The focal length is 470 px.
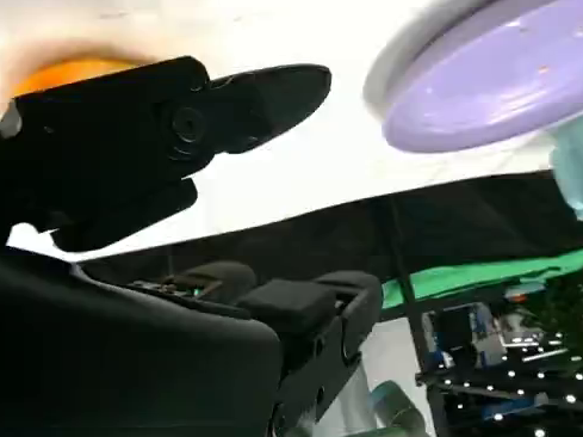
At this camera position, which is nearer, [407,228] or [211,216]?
[211,216]

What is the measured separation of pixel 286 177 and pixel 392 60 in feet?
0.59

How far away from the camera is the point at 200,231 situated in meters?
0.56

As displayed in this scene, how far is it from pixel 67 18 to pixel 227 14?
70 millimetres

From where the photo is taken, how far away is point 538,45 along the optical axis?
30.7 cm

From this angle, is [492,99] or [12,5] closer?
[12,5]

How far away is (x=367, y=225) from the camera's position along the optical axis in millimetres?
903

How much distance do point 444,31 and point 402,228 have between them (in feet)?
2.18

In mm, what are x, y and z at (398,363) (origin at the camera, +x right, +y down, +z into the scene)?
(409, 553, 1773)

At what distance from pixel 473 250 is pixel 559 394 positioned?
470.1 cm

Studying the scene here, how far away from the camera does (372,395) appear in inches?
57.36

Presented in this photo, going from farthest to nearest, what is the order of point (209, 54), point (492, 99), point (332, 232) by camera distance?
point (332, 232) → point (492, 99) → point (209, 54)

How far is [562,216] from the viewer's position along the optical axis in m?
0.95

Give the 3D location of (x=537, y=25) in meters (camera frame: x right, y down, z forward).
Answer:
(0.148, -0.117, 0.281)

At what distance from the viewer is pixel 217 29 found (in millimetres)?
228

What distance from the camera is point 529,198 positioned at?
3.141ft

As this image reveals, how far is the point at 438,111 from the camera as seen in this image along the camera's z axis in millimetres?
368

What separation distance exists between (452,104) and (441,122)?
0.02m

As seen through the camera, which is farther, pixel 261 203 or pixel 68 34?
pixel 261 203

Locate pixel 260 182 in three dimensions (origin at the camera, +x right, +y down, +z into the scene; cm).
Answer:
(-2.9, -3.4, 44.4)

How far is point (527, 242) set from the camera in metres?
0.93

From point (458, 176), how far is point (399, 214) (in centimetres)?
33.6

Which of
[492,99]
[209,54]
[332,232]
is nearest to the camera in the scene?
[209,54]
